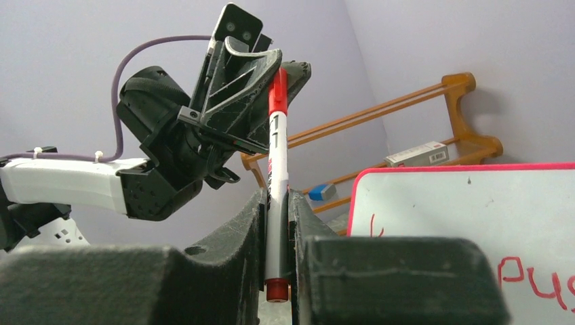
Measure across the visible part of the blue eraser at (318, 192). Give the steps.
Physical size: about 5.7 cm
Edges: (308, 192), (335, 192)
Size in pixels = 335 - 308 = 27 px
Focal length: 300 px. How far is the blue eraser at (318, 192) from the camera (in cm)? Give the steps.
Distance from the camera = focal length * physical size / size in pixels = 300 * 5.7 / 27 = 63.3 cm
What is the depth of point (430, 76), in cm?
71.1
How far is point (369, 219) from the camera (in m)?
0.36
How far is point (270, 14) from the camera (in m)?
0.80
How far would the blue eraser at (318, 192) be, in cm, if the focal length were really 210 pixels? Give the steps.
Distance from the camera = focal length * physical size / size in pixels = 210 * 5.7 / 27 = 44.3 cm
